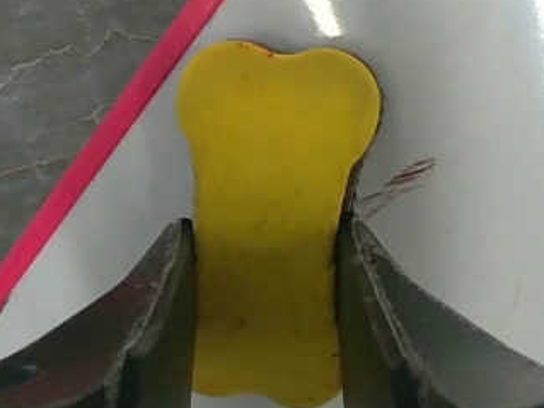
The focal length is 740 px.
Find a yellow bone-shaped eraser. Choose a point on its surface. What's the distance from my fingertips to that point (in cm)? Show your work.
Where the fingertips would meet: pixel (269, 237), depth ≈ 15.0 cm
Yellow bone-shaped eraser: pixel (278, 110), depth ≈ 13.7 cm
Forward = object depth − fingertip depth = 13.7 − 15.0 = -1.3 cm
Right of the fingertips ≈ 0.2 cm
Down from the fingertips ≈ -2.5 cm
Total distance = √(forward² + right² + down²) = √((-1.3)² + 0.2² + (-2.5)²) = 2.8 cm
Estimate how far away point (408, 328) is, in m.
0.090
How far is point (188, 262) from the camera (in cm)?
12.4
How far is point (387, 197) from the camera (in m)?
0.150
